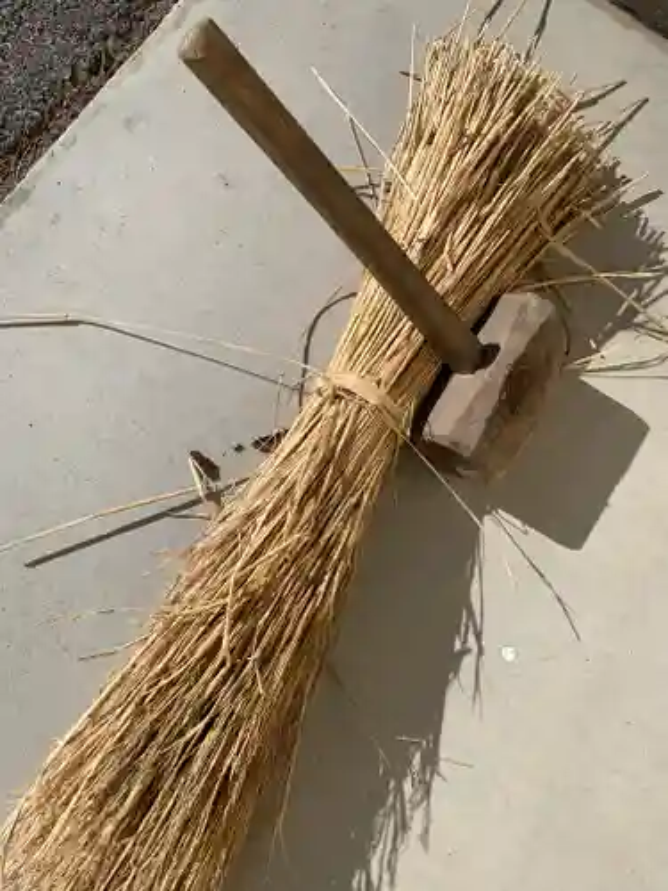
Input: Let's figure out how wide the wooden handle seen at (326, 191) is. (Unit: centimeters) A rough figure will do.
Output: I'd say 3 cm.
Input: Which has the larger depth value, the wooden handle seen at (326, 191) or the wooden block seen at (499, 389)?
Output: the wooden block
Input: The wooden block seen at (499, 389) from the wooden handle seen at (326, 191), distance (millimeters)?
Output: I get 324 mm.
